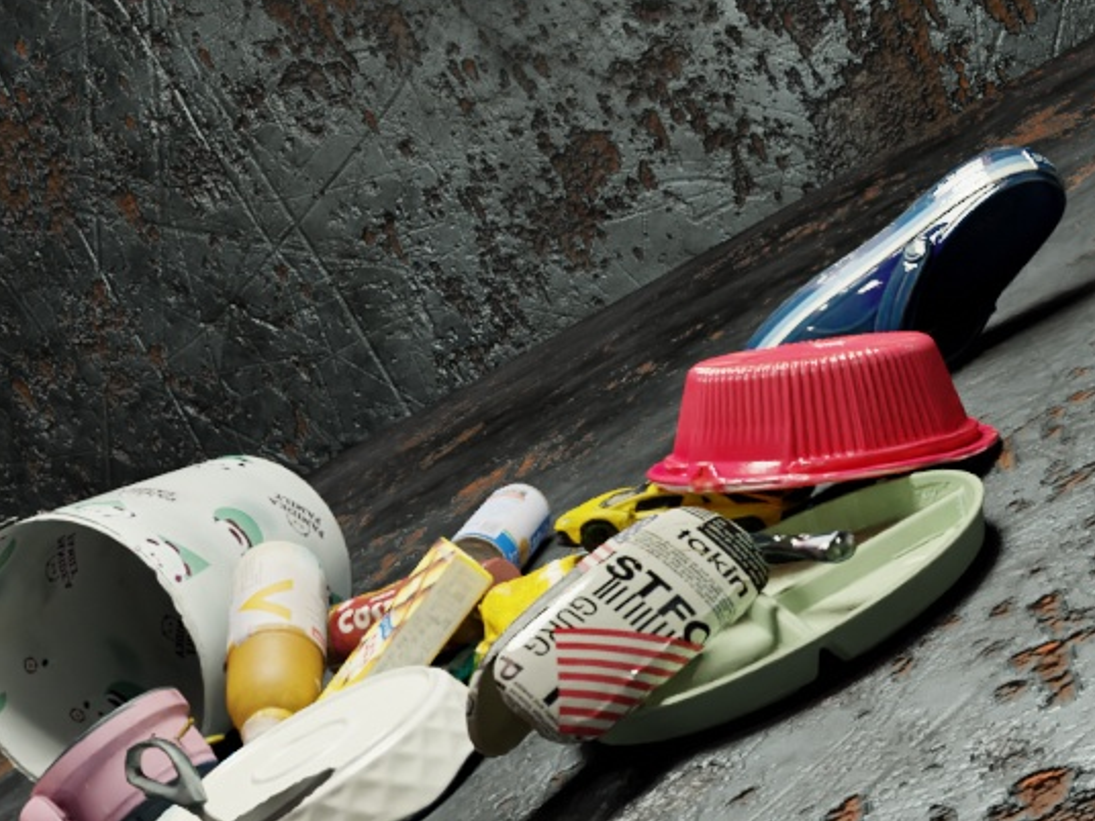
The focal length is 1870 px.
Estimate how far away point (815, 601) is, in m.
0.896
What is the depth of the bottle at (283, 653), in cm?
127.6
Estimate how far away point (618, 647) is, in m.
0.837
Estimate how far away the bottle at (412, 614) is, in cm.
129.1
